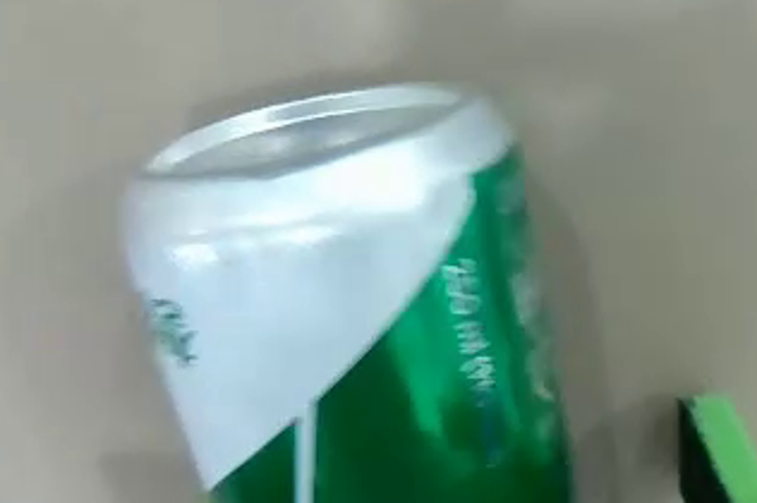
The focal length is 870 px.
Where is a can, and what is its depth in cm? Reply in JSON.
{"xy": [334, 255], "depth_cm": 8.3}
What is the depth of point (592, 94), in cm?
12.3
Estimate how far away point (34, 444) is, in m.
0.133
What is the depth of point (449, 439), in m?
0.087
